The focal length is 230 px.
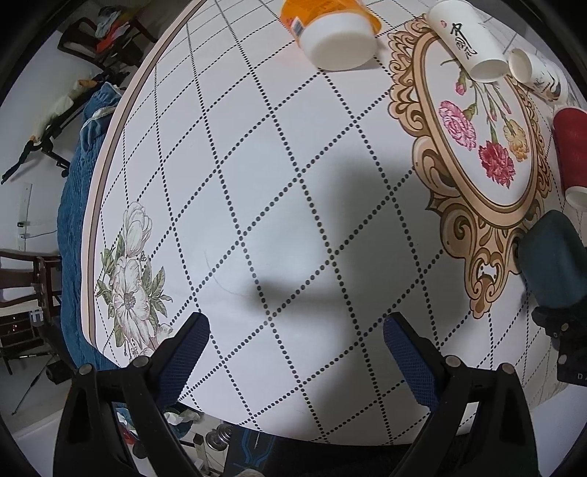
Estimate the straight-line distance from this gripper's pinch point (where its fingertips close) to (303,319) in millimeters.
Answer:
34

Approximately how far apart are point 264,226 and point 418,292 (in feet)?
0.412

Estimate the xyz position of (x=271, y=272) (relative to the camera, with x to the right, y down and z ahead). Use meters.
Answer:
(-0.017, 0.017, 0.163)

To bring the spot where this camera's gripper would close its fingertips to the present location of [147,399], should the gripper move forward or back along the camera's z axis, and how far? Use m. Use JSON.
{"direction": "back", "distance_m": 0.086}

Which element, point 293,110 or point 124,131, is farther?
point 124,131

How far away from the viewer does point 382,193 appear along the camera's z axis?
0.495 ft

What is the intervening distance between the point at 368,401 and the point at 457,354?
8.7cm

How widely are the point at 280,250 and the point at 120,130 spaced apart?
0.268 m

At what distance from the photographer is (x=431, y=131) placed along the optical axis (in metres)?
0.143

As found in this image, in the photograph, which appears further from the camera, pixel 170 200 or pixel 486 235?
pixel 170 200

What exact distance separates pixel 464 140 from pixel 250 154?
0.187 meters

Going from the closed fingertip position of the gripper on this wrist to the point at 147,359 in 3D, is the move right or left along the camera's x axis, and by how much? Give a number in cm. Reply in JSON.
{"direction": "left", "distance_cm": 5.7}

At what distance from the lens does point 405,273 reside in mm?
149

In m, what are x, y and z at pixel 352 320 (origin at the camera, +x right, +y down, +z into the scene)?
(0.041, 0.052, 0.154)

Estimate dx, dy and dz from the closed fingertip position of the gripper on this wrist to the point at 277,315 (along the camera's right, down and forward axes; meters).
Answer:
(-0.013, 0.015, 0.032)

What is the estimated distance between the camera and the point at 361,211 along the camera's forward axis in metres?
0.153

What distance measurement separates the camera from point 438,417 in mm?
40

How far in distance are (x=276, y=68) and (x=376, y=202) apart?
15.9 centimetres

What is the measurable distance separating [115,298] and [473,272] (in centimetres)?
35.6

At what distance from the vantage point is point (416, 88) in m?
0.143

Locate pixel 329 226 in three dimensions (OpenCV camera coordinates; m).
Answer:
(0.024, -0.016, 0.157)

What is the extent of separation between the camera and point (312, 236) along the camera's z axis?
6.23 inches

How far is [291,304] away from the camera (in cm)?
16.1

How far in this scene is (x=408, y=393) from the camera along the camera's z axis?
5.74 inches
